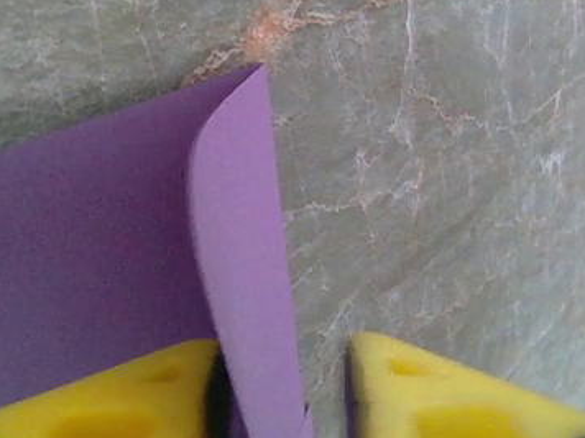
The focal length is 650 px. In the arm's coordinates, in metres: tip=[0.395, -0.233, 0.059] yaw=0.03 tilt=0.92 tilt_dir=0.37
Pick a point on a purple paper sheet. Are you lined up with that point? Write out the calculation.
Purple paper sheet: at (2, 276)
Spot straight below the gripper: (182, 323)
Offset right in the picture ≈ -0.024 m
Offset up in the picture ≈ 0.014 m
Picture right, in the arm's axes = (cos(yaw), sin(yaw)) = (cos(0.03), sin(0.03)) = (1.000, 0.030)
Picture up, in the arm's axes = (-sin(yaw), cos(yaw)) = (-0.030, 1.000)
Move = offset right * picture right + offset up * picture up = -0.024 * (1.000, 0.030) + 0.014 * (-0.030, 1.000) = (-0.024, 0.013) m
Goal = tip + move = (0.395, -0.233) + (-0.024, 0.013) = (0.371, -0.220) m
Distance to move = sqrt((-0.024)^2 + 0.013^2) = 0.027 m
Lined up (within 0.02 m)? 0.027 >= 0.02, so no
